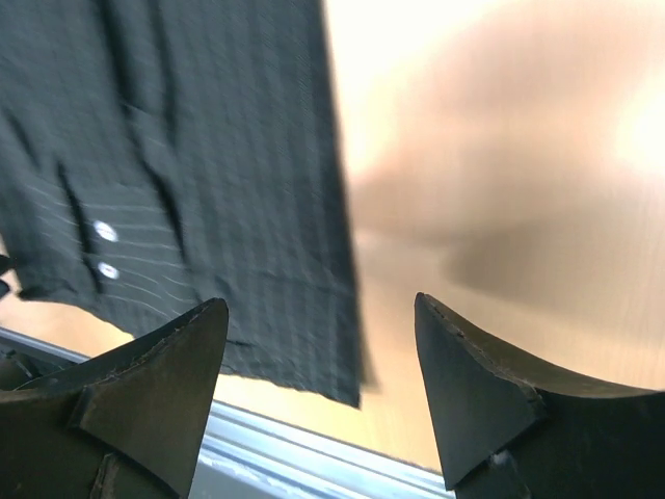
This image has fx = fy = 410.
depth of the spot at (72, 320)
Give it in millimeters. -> 353 mm.
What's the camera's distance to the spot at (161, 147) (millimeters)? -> 183 mm.
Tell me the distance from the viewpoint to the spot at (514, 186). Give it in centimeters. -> 12.4 cm.
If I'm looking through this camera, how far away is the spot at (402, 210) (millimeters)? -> 147 mm.
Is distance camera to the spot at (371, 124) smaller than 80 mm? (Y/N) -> N.
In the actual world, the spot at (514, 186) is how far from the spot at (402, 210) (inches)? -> 1.5 in.
